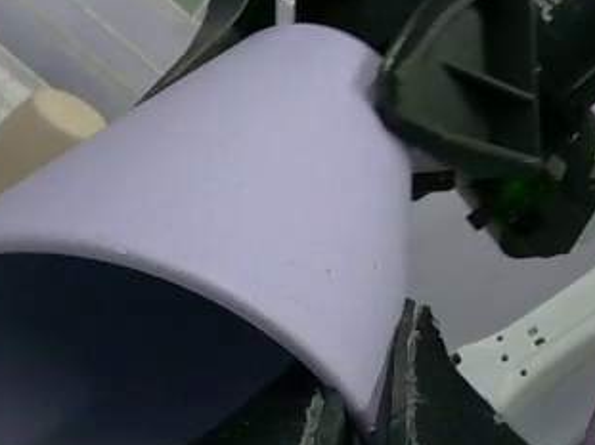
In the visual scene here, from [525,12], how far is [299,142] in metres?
0.13

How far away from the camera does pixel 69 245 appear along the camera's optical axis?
0.327ft

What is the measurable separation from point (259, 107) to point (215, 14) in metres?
0.12

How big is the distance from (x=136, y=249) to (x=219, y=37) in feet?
0.51

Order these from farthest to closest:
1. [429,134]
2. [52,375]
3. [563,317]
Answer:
[563,317], [429,134], [52,375]

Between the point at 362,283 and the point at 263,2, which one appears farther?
the point at 263,2

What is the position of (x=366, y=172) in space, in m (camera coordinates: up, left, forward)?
(0.010, -0.014, 0.151)

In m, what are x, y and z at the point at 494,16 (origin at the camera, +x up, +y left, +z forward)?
(0.067, -0.063, 0.234)

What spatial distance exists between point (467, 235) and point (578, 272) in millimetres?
135

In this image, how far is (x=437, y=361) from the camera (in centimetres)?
10.7

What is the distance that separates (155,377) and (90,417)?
0.050ft

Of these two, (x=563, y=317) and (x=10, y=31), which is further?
(x=10, y=31)

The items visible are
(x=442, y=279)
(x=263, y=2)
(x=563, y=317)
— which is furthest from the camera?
(x=442, y=279)

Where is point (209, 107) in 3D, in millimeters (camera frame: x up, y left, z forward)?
(21, 16, 143)

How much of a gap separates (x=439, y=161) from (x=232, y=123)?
0.269ft

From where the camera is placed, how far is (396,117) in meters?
0.17

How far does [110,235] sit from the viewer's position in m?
0.10

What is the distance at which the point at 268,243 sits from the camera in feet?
0.35

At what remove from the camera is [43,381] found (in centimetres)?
15.3

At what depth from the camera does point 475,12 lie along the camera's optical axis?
9.07 inches

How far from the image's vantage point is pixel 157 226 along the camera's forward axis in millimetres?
102

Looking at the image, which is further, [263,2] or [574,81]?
[574,81]

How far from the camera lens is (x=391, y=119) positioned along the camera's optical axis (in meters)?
0.18
